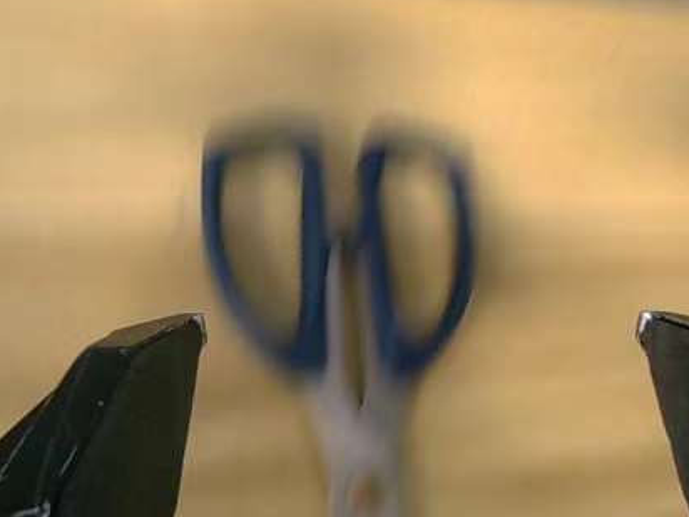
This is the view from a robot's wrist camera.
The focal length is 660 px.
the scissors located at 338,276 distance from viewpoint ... 19.0cm.
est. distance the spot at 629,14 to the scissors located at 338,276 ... 15.7cm.
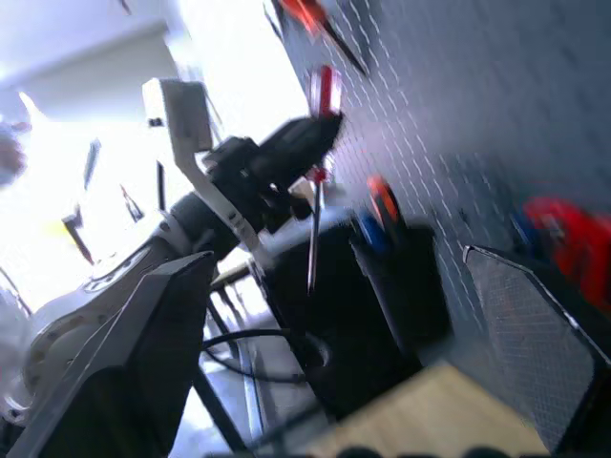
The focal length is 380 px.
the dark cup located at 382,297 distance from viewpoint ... 36.2cm.
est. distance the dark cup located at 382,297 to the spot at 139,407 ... 31.5cm.
